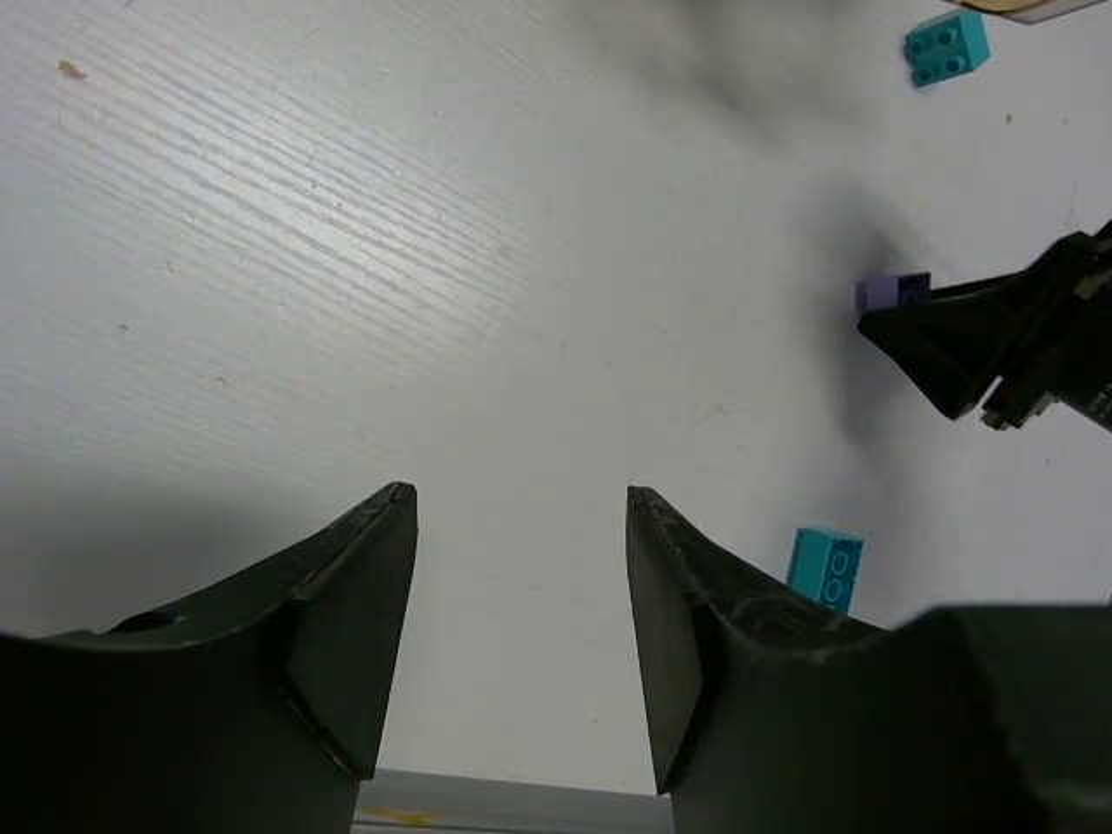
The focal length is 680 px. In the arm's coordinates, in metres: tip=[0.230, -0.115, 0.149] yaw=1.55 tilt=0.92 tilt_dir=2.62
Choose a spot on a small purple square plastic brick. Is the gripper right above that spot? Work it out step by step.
Small purple square plastic brick: pixel (886, 291)
Going straight down, the gripper lands at: (343, 433)
Gap right in the image ≈ 0.300 m
Gap up in the image ≈ 0.066 m
Image right, in the arm's axes = (cos(yaw), sin(yaw)) = (cos(1.55), sin(1.55)) = (0.021, 1.000)
Image up, in the arm's axes = (-sin(yaw), cos(yaw)) = (-1.000, 0.021)
Move = gap right × image right + gap up × image up = 0.300 × (0.021, 1.000) + 0.066 × (-1.000, 0.021) = (-0.060, 0.301) m
New position = tip + move = (0.230, -0.115) + (-0.060, 0.301) = (0.170, 0.186) m
Length of the move = √((-0.060)² + 0.301²) = 0.307 m
Lined up (within 0.02 m)? 0.307 ≥ 0.02, so no
